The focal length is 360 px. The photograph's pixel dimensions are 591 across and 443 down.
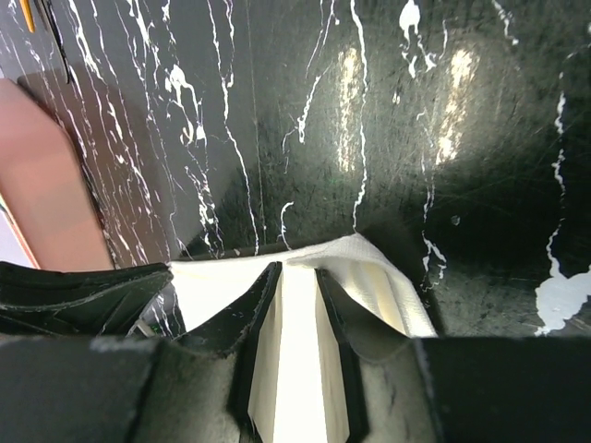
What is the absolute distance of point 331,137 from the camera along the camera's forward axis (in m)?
0.13

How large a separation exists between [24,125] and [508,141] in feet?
1.56

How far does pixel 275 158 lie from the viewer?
6.24 inches

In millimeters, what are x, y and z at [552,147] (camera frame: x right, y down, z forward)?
(59, -18, 84)

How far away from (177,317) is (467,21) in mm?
384

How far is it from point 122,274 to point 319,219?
0.21m

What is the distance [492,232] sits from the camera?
4.04 inches

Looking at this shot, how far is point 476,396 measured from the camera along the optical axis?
31mm

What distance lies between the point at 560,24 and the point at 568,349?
0.239ft

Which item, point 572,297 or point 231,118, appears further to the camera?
point 231,118

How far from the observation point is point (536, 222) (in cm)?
9.3

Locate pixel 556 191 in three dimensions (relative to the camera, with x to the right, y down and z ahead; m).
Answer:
(0.063, -0.008, 0.087)

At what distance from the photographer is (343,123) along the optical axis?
0.12 m

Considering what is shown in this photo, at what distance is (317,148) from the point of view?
13.8 centimetres

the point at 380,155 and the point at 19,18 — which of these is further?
the point at 19,18

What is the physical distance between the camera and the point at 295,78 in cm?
13.2

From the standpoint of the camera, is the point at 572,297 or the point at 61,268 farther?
the point at 61,268
